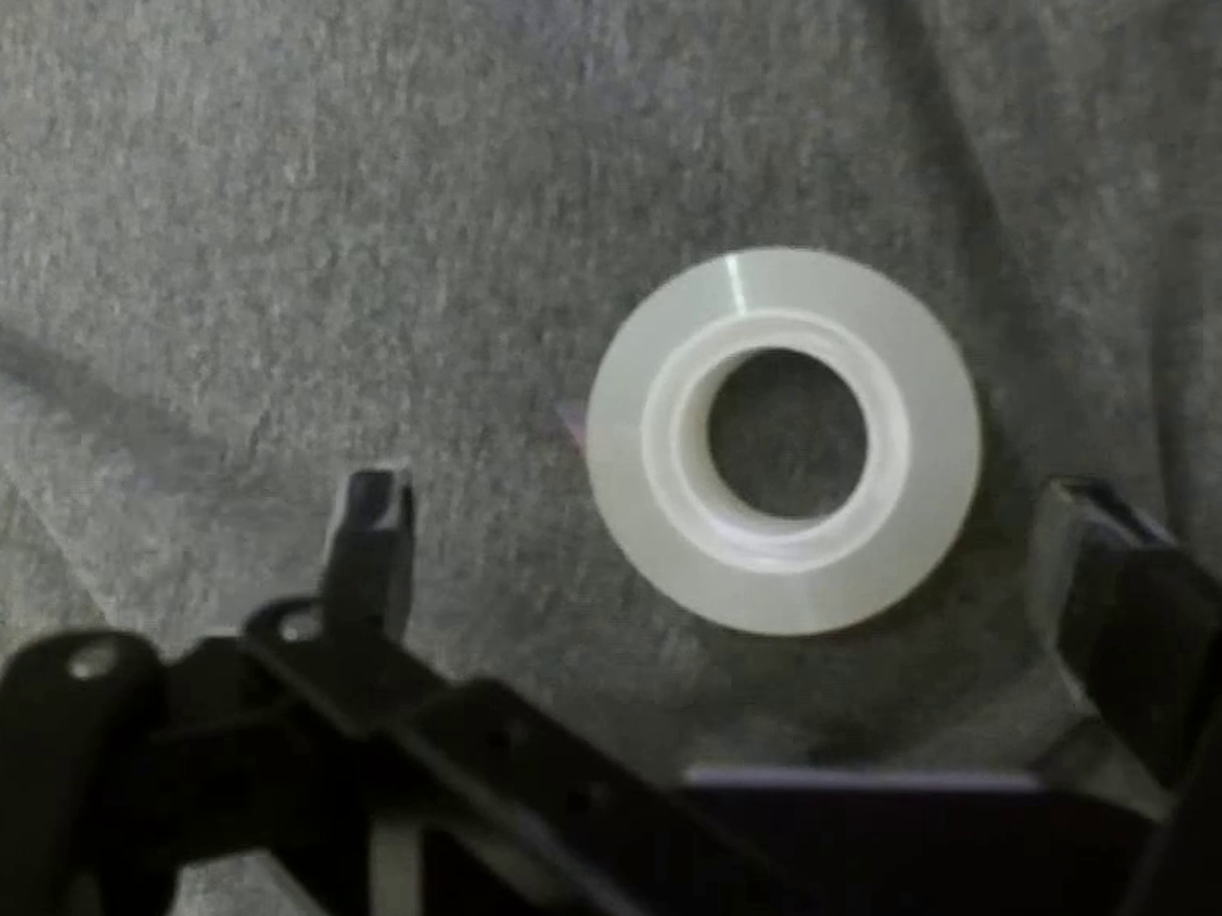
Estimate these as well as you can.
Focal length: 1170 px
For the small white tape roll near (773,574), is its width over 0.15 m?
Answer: No
